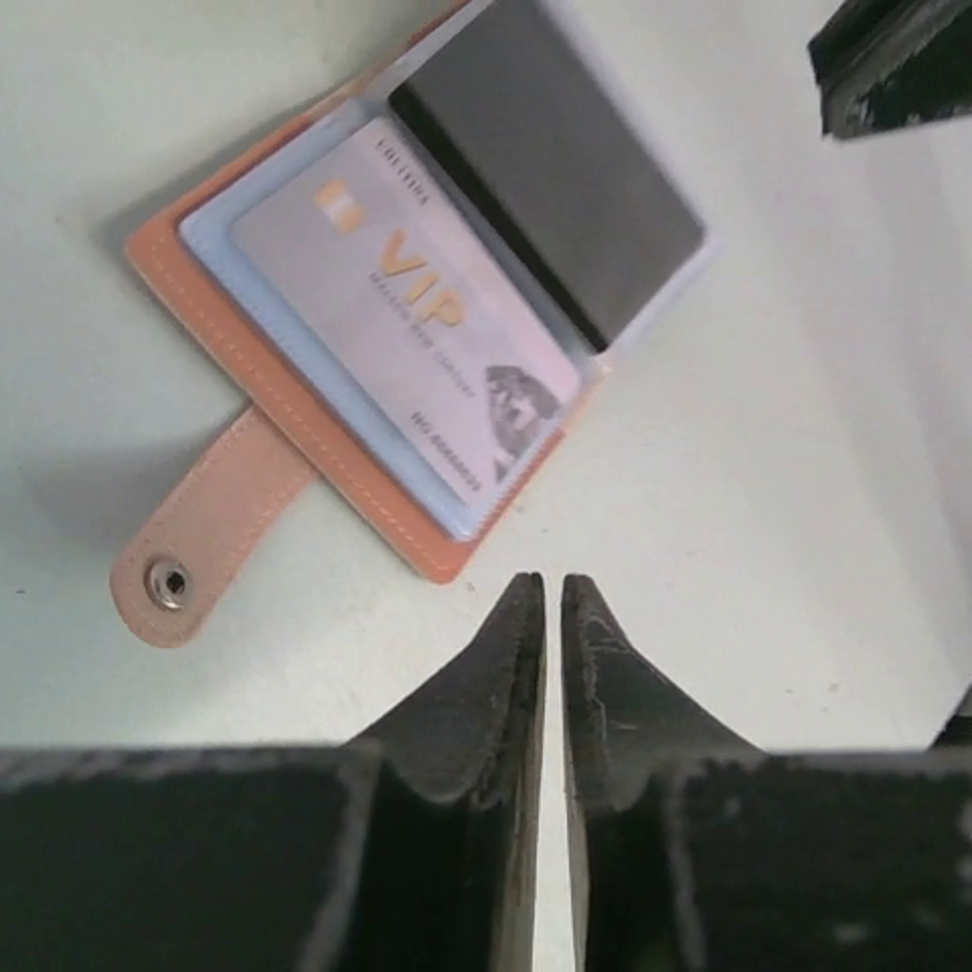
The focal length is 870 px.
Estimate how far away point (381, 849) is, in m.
0.040
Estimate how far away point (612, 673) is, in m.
0.097
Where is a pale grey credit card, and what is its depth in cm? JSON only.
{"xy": [357, 237], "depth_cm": 20.4}
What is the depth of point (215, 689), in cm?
18.3
